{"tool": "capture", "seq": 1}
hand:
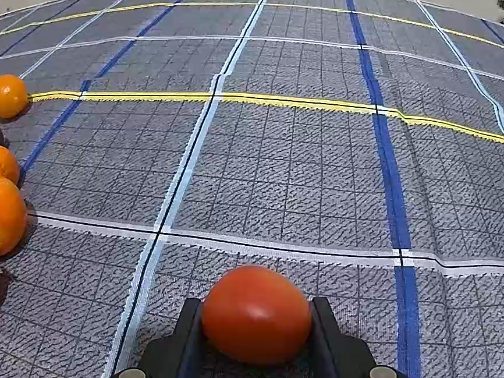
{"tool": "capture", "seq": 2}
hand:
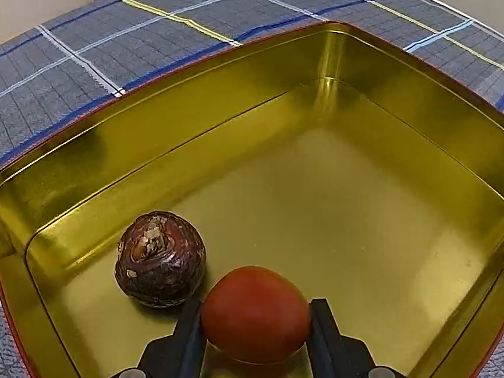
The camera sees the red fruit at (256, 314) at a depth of 10.1 cm.
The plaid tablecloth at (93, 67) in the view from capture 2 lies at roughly 26.4 cm from the camera.
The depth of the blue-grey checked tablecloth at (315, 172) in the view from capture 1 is 17.6 cm.
